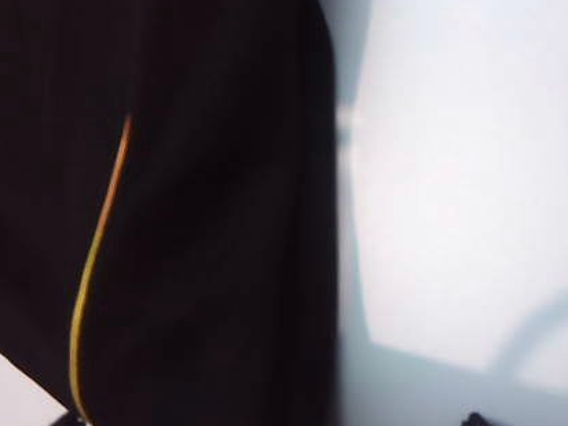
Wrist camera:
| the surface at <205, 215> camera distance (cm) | 12.3 |
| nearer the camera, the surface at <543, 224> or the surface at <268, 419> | surface at <543, 224> |
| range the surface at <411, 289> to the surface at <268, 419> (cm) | 3.9 |
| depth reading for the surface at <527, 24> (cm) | 9.7 |
